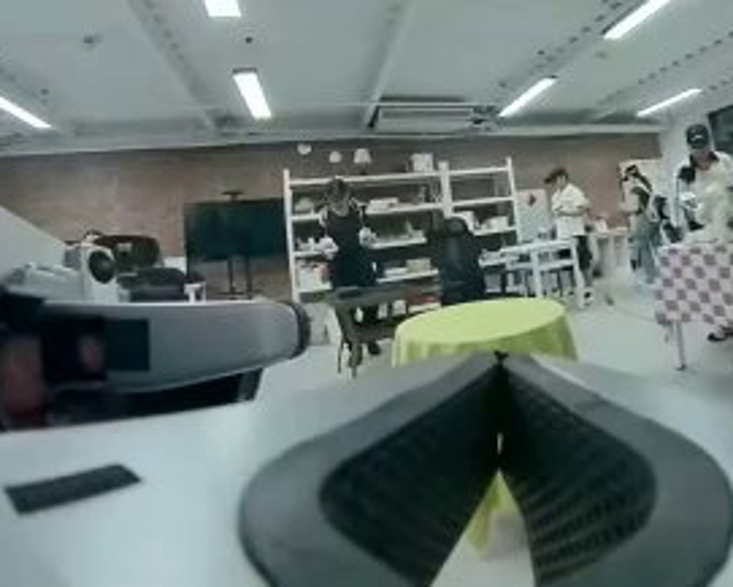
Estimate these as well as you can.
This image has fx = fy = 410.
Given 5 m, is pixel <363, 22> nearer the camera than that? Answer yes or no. Yes.
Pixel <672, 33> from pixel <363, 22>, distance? 3.28 m.
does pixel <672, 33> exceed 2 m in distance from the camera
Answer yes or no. Yes.
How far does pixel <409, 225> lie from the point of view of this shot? 5.41 m.
